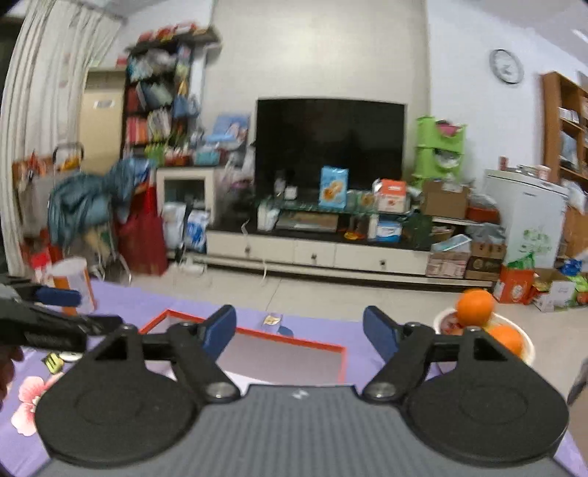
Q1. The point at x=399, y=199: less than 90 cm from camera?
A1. no

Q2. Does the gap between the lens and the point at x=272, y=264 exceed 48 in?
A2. yes

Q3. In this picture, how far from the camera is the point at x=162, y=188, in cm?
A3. Maybe 174.4 cm.

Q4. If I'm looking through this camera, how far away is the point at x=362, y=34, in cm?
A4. I'd say 171.0 cm.

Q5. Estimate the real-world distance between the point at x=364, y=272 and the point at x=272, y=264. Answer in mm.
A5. About 548 mm apart.

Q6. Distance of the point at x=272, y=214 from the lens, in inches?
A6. Close to 65.4 in.

